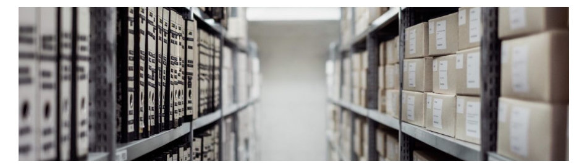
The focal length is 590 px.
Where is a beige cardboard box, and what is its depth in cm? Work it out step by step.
Location: (531, 130)
Edges: (497, 122), (565, 138)
Size in the image = √((565 − 497)² + (138 − 122)²) = 70 px
True size ≈ 27.0 cm
Depth = focal length × true size ÷ size in the image = 590 × 27.0 ÷ 70 = 227.6 cm
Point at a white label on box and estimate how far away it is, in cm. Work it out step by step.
Location: (519, 130)
Edges: (519, 107), (519, 154)
Size in the image = 154 − 107 = 47 px
True size ≈ 18.8 cm
Depth = focal length × true size ÷ size in the image = 590 × 18.8 ÷ 47 = 236.0 cm
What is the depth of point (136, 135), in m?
2.753
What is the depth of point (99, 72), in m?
2.334
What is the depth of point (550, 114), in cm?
219.2
